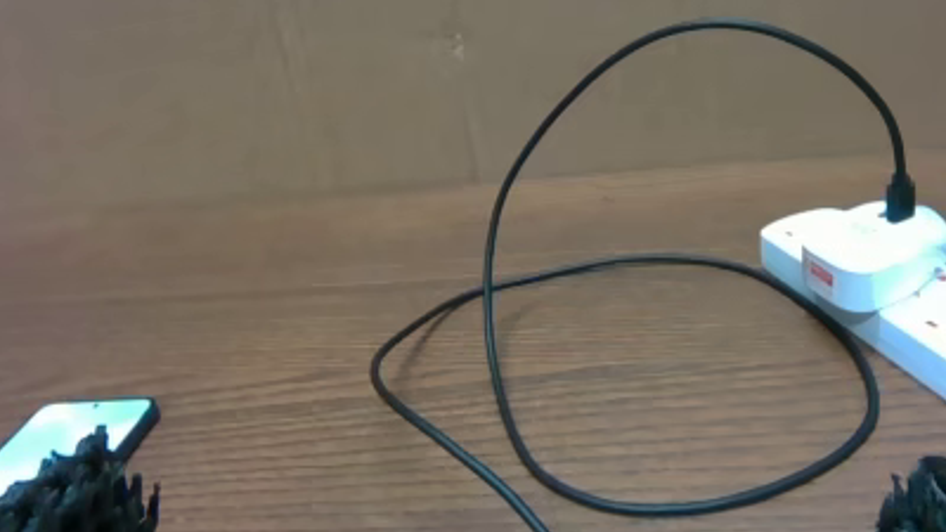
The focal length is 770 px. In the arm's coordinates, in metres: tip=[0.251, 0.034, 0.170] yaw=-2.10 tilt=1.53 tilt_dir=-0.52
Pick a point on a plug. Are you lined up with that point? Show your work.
Plug: pixel (859, 251)
Where the gripper would land, going straight down: below the picture
Offset right in the picture ~ 0.140 m
Offset up in the picture ~ 0.258 m
Picture right, in the arm's axes = (cos(yaw), sin(yaw)) = (cos(-2.10), sin(-2.10)) = (-0.505, -0.863)
Picture up, in the arm's axes = (-sin(yaw), cos(yaw)) = (0.863, -0.505)
Move = offset right * picture right + offset up * picture up = 0.140 * (-0.505, -0.863) + 0.258 * (0.863, -0.505) = (0.152, -0.251) m
New position = tip + move = (0.251, 0.034) + (0.152, -0.251) = (0.403, -0.217) m
Length of the move = sqrt(0.152**2 + (-0.251)**2) = 0.293 m
Lined up (within 0.02 m)? 0.293 >= 0.02, so no
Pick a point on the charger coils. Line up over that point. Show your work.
Charger coils: pixel (670, 258)
Where the gripper would land, going straight down: below the picture
Offset right in the picture ~ 0.060 m
Offset up in the picture ~ 0.362 m
Picture right, in the arm's axes = (cos(yaw), sin(yaw)) = (cos(-2.10), sin(-2.10)) = (-0.505, -0.863)
Picture up, in the arm's axes = (-sin(yaw), cos(yaw)) = (0.863, -0.505)
Move = offset right * picture right + offset up * picture up = 0.060 * (-0.505, -0.863) + 0.362 * (0.863, -0.505) = (0.282, -0.235) m
New position = tip + move = (0.251, 0.034) + (0.282, -0.235) = (0.533, -0.201) m
Length of the move = sqrt(0.282**2 + (-0.235)**2) = 0.367 m
Lined up before the move (within 0.02 m)? 0.367 >= 0.02, so no
